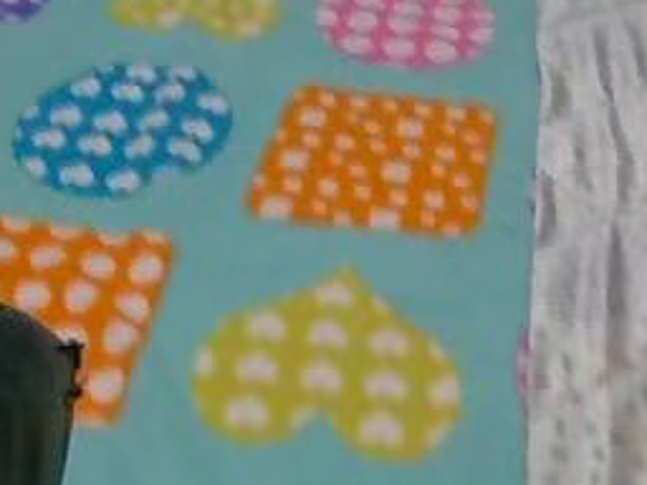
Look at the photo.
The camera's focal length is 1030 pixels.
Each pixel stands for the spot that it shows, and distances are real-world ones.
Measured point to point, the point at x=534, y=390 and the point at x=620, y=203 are 169 mm apart.
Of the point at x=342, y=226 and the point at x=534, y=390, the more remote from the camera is the point at x=342, y=226.
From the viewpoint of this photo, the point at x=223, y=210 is 607 mm away.
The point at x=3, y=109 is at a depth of 678 mm.
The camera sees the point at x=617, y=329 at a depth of 544 mm.
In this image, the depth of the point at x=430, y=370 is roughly 515 mm.
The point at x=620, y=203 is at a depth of 627 mm.
